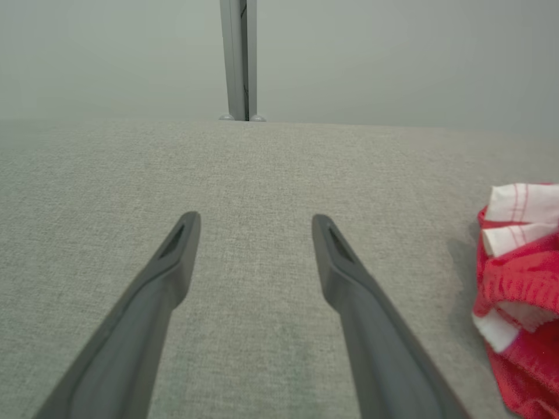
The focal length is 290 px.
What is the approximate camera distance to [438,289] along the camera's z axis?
0.558 feet

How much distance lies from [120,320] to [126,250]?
0.418 ft

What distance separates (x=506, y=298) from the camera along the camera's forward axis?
4.78 inches

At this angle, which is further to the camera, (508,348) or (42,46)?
(42,46)

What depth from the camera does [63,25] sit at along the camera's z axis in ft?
1.683

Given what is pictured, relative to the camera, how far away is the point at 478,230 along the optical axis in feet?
0.688

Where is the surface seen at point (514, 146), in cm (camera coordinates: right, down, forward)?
(26.6, -7.2, 33.4)

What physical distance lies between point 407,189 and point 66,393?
9.69 inches

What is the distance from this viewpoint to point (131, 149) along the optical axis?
274mm

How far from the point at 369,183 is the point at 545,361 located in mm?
155

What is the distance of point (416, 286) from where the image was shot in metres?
0.171

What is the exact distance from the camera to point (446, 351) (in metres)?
0.145

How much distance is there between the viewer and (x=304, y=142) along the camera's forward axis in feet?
0.991

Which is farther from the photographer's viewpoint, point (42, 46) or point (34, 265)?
point (42, 46)

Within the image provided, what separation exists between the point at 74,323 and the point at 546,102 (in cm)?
80.0

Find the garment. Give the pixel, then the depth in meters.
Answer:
(545, 291), 0.118 meters

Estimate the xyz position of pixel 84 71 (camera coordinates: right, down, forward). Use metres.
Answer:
(-0.417, -0.296, 0.571)

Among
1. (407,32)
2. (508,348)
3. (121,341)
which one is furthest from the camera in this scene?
(407,32)
